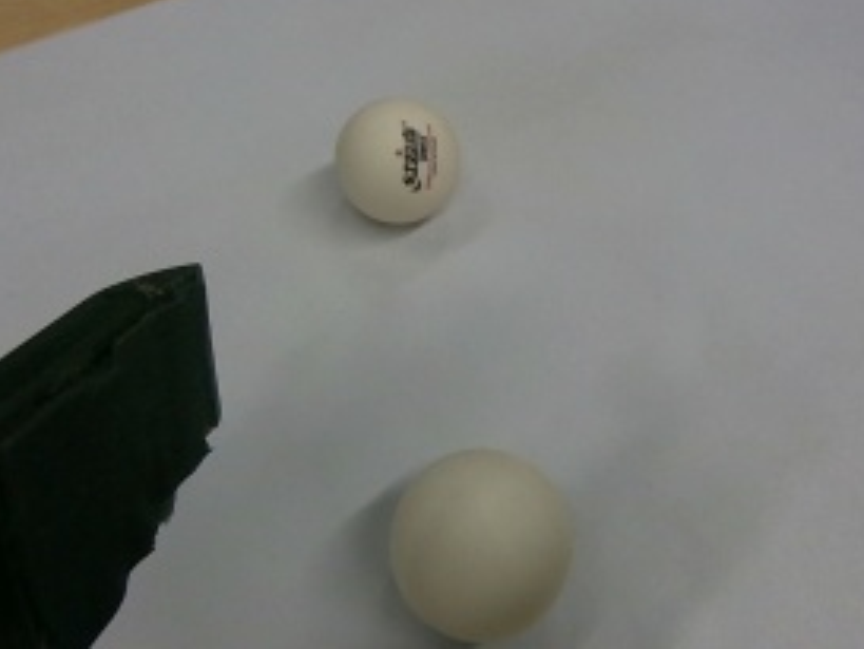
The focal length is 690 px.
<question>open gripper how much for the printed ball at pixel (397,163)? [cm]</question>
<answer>About 3.8 cm.</answer>
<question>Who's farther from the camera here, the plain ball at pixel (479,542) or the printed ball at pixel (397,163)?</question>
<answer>The printed ball.</answer>
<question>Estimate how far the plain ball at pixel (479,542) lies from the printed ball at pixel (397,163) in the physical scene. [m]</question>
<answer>About 0.114 m.</answer>
